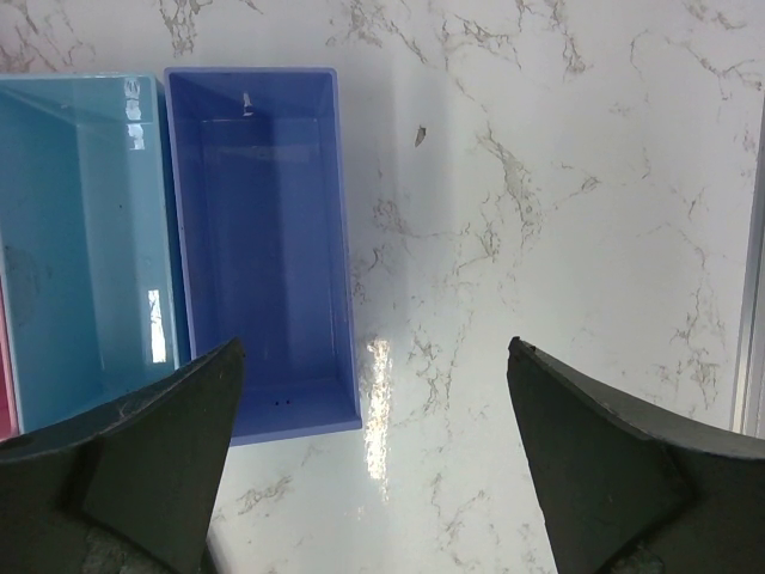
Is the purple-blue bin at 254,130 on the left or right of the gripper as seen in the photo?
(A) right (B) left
B
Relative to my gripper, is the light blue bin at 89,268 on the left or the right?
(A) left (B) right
A
